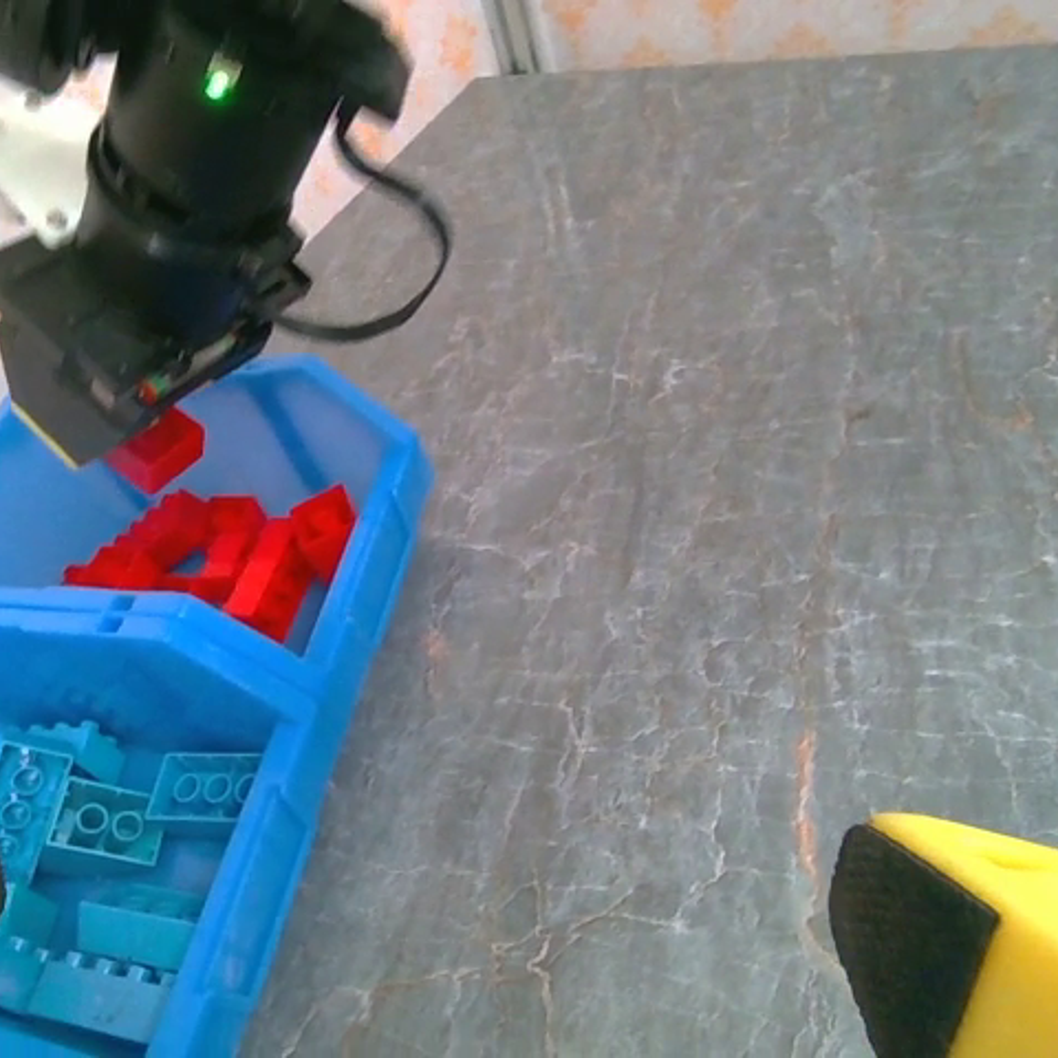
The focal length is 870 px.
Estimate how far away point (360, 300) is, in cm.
64.9
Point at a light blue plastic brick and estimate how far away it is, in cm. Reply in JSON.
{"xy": [135, 924], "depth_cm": 33.6}
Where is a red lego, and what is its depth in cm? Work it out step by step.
Location: (168, 446)
Endpoints: (126, 479), (197, 423)
Size in the image = √((197 - 126)² + (479 - 423)²) = 90 px
Actual size ≈ 3.7 cm
Depth = focal length × actual size / size in the image = 870 × 3.7 / 90 = 35.8 cm
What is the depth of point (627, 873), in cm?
32.3
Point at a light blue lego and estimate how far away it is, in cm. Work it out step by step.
Location: (203, 787)
Endpoints: (202, 754), (202, 836)
Size in the image = 836 - 754 = 82 px
Actual size ≈ 3.6 cm
Depth = focal length × actual size / size in the image = 870 × 3.6 / 82 = 38.2 cm
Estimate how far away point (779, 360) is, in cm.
46.4
